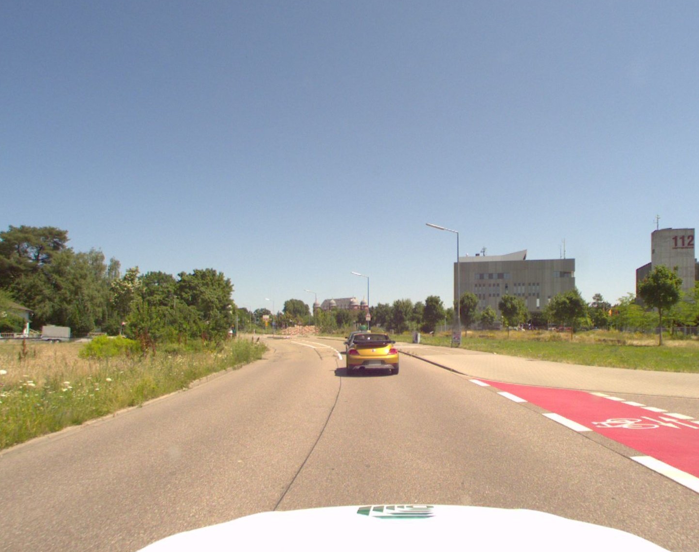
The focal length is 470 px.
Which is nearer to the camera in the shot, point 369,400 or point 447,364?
point 369,400

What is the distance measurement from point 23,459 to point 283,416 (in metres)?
3.82

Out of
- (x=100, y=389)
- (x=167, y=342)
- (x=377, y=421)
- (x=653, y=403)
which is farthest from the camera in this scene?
(x=167, y=342)

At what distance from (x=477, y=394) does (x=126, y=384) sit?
26.5 ft

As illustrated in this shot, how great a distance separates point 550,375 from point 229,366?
12222 millimetres

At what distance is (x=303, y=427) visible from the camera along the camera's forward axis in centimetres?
751

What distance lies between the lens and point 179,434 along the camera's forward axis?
7329 mm

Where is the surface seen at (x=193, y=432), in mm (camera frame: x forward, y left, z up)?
(7528, 2443, -2459)

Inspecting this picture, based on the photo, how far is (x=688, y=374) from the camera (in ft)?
42.0

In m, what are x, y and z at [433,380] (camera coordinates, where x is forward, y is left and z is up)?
(14.09, -2.62, -3.15)

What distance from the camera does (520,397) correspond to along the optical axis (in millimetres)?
10016

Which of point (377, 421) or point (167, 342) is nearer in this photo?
point (377, 421)

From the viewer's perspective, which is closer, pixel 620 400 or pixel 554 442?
pixel 554 442

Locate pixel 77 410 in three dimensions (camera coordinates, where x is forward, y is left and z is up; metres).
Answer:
(8.51, 4.72, -2.34)

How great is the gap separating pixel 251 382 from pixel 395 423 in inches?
331

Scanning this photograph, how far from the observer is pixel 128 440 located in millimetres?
7003

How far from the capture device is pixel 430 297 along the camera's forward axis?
78.7 m

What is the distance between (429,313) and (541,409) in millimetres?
70240

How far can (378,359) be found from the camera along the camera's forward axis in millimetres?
14974

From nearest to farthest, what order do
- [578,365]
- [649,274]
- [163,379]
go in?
[163,379] < [578,365] < [649,274]

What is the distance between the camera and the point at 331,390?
12109 millimetres

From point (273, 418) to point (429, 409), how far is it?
2.93m

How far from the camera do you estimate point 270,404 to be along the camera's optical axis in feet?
33.1
